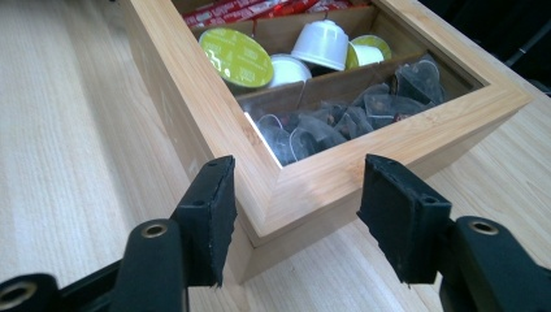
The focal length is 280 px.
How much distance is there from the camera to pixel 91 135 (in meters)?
0.212

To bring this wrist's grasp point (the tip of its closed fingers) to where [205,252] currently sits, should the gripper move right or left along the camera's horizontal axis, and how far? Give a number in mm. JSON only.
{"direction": "left", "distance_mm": 26}

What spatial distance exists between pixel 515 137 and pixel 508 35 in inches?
78.66

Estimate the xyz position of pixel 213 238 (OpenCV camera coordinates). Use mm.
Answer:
(-15, 21, 71)

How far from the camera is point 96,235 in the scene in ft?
0.569

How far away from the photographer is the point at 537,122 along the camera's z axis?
1.119 ft

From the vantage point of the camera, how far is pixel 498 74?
0.216 metres

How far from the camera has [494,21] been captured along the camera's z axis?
1.765 metres

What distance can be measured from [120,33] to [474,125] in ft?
1.050

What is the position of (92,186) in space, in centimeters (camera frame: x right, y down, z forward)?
(-12.3, 2.1, 19.0)

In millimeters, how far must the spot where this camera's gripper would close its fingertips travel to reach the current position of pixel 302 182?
11

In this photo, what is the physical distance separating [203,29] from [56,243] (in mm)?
163

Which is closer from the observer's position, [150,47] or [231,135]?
[231,135]

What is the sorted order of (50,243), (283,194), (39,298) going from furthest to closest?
(50,243) → (283,194) → (39,298)

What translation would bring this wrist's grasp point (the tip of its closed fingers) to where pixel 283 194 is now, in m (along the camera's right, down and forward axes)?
(-0.005, 0.009, 0.005)

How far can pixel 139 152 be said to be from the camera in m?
0.212

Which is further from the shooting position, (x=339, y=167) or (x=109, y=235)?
(x=109, y=235)

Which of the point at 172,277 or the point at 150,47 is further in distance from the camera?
the point at 150,47

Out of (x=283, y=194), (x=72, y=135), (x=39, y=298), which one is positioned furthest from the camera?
(x=72, y=135)

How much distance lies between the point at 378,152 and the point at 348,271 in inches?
3.92

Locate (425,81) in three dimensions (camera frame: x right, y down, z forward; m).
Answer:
(0.116, -0.057, 0.216)

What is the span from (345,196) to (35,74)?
0.271m

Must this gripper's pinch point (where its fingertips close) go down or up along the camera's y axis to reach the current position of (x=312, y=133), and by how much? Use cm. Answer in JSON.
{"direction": "up", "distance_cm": 2.0}

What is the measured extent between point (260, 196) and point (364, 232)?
0.418ft

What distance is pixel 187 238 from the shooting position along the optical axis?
6.9cm

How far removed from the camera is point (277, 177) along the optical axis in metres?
0.121

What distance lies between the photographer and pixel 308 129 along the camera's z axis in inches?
6.47
